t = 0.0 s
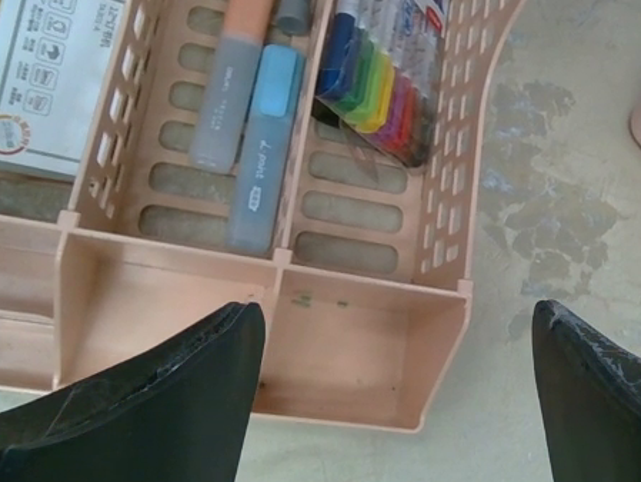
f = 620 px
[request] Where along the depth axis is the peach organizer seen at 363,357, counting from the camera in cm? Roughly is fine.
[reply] 34
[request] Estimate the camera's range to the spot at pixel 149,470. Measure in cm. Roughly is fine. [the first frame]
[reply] 9
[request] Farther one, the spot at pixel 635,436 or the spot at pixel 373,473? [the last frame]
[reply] spot at pixel 373,473
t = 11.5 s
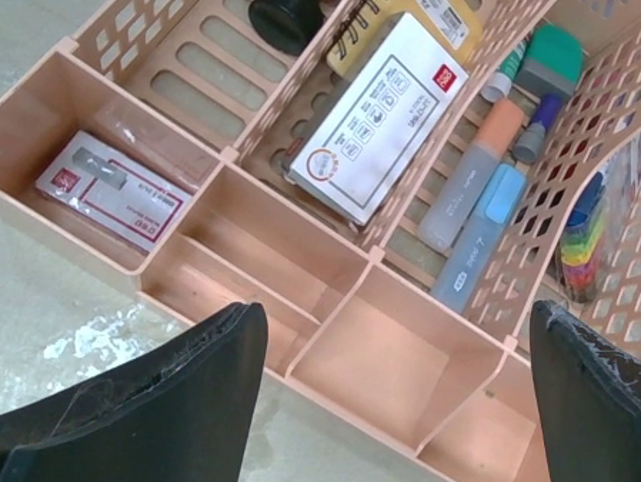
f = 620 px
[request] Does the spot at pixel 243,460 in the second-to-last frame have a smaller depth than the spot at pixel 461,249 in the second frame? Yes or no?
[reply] Yes
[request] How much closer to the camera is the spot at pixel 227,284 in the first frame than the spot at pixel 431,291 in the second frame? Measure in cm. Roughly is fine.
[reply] 6
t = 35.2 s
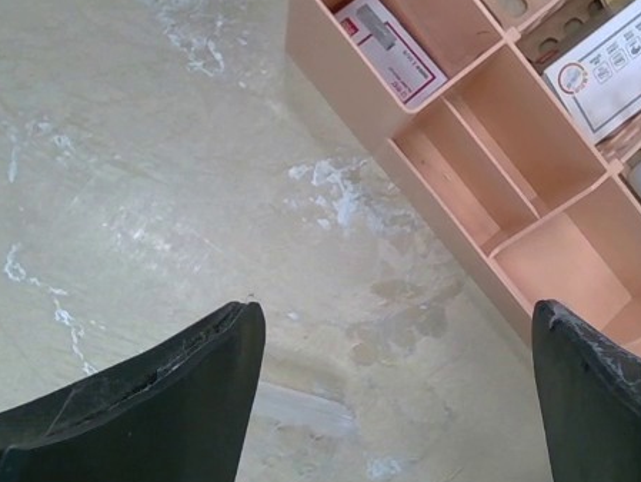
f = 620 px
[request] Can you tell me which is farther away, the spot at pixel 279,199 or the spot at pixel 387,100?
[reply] spot at pixel 279,199
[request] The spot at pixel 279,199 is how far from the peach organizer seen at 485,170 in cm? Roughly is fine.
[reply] 11
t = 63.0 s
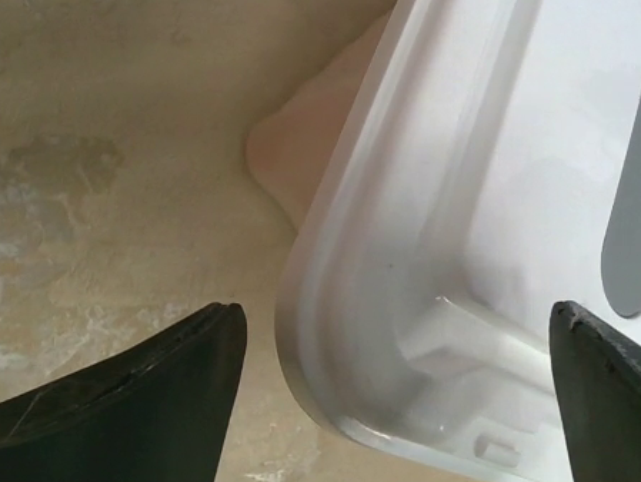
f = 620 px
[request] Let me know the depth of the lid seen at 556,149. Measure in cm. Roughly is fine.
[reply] 17
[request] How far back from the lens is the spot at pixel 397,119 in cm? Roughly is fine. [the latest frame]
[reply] 14
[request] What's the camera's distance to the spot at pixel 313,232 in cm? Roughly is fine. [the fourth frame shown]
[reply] 13
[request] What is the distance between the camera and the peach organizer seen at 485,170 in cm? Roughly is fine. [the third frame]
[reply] 31
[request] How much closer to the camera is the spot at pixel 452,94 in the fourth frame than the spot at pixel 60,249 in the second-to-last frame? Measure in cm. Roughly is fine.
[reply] 19
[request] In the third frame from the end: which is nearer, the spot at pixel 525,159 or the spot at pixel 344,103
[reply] spot at pixel 344,103
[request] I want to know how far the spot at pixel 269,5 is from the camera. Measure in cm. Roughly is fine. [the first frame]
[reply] 35
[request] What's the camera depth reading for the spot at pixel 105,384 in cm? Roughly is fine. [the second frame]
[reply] 10
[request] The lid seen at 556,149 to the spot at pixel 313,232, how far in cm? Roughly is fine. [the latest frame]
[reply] 8
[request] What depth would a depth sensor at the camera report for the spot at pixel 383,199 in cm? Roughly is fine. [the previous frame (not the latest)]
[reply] 35
